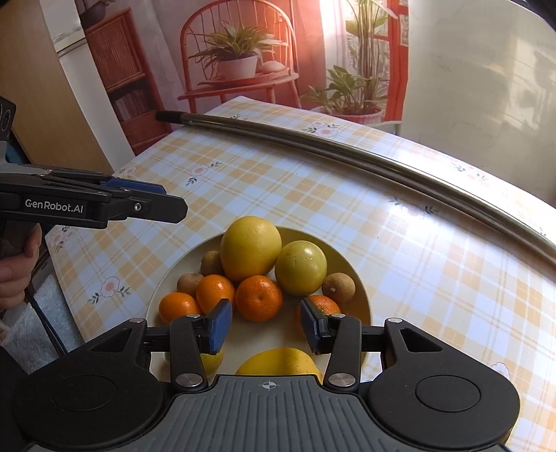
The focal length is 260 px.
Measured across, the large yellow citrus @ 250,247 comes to 5.8 centimeters.
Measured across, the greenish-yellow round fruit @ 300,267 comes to 4.4 centimeters.
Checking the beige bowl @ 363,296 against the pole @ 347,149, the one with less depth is the beige bowl.
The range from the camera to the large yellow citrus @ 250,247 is 21.9 centimeters.
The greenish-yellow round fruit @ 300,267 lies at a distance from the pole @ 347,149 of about 21.8 centimeters.
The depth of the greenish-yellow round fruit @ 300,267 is 20.9 centimeters.
